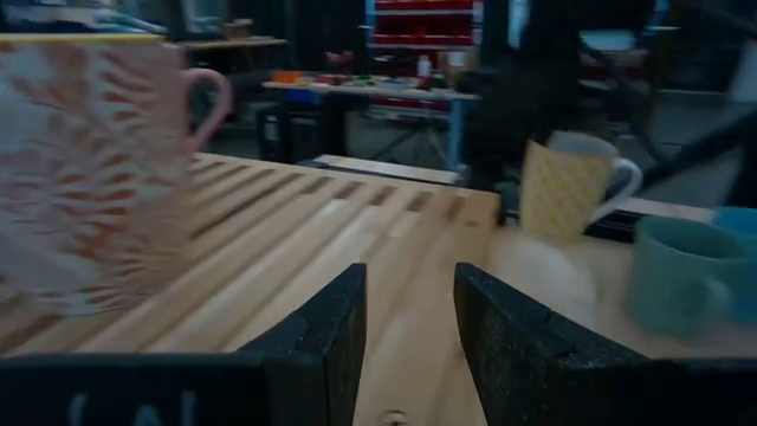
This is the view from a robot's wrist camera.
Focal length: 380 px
Q1. how do i move the hand so it points straight at the patterned mug at (89, 178), left/right and up/down
In centimetres, please. Number only. Count right and up as positive.
A1. (-11.2, 2.3)

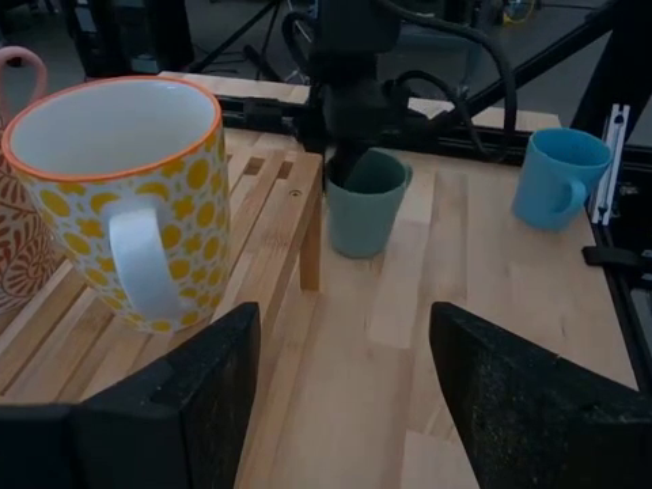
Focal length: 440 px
Q2. how do i move the hand so it points straight at the yellow-dotted mug, left/right and up/down
In centimetres, please. Number only. Positive means right and up.
A2. (-7.5, 2.0)

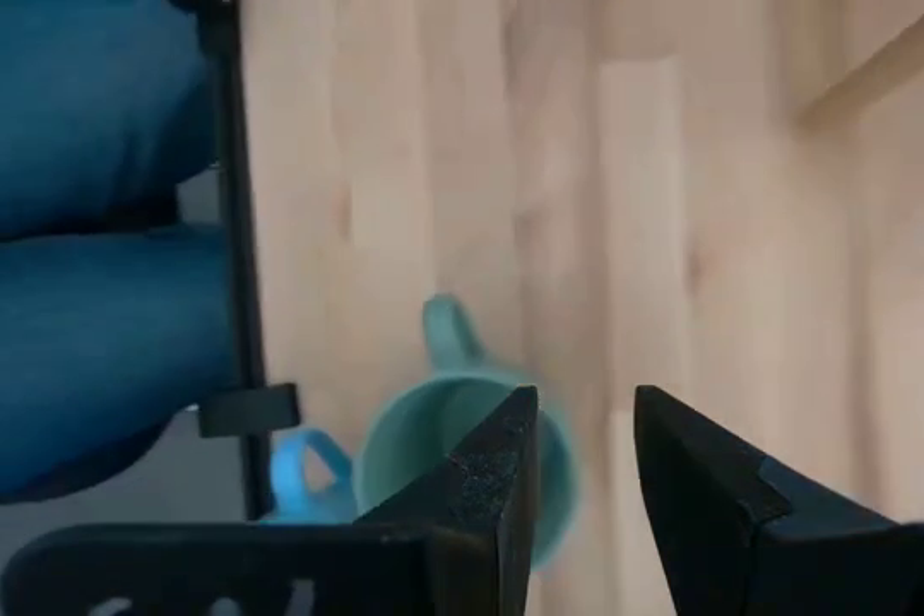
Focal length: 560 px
Q3. how do i move the hand so it points straight at the small dark green ceramic mug at (404, 442), left/right and up/down
In centimetres, please. Number only. Use signs: + is right and up.
A3. (-7.1, -8.8)

